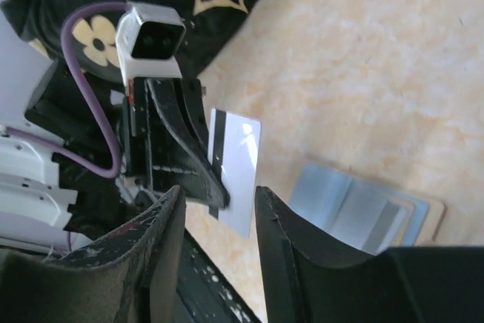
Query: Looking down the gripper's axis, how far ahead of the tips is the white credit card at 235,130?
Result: 0.071m
